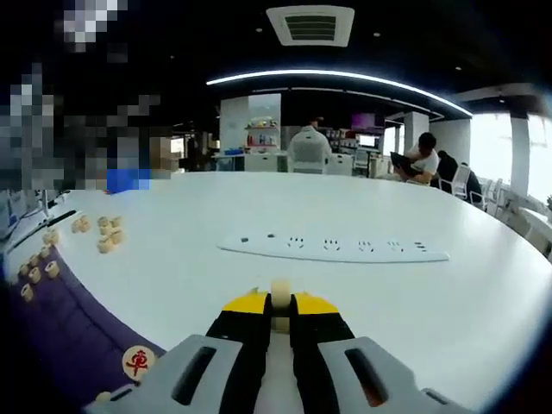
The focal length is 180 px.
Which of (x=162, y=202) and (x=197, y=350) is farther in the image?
(x=162, y=202)

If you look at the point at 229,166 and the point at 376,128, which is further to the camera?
the point at 229,166

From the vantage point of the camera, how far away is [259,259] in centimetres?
18.5

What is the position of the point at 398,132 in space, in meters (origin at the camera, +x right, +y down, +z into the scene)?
(3.976, -2.540, 4.742)

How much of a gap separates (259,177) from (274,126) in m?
3.223

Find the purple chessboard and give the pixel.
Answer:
[69, 319]

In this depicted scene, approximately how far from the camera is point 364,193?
453mm

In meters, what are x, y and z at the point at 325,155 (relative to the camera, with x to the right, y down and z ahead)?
(0.625, -0.722, 2.369)

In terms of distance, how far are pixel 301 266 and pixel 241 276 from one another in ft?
0.197

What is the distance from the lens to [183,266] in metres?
0.163

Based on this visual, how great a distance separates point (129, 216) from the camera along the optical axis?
277mm

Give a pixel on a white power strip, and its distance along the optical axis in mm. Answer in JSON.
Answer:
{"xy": [332, 247], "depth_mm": 206}

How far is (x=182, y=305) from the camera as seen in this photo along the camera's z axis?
114 mm

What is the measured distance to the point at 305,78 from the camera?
3.636 m

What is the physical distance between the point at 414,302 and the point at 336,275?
0.081m

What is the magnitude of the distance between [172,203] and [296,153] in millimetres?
2214

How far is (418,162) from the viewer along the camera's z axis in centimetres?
144.6

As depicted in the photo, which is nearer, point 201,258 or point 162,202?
point 201,258

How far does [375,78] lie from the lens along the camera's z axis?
105.58 inches
